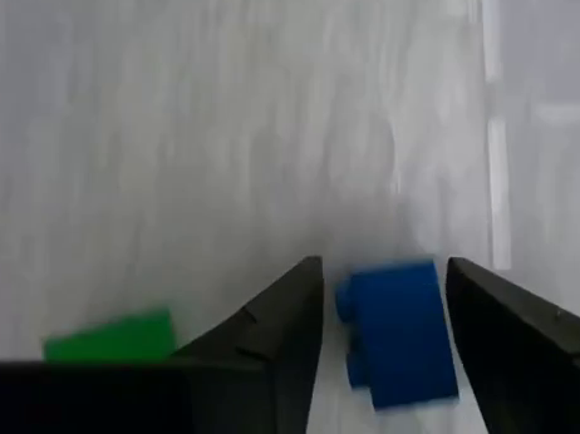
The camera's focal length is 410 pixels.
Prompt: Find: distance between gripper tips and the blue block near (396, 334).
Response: 0.02 meters

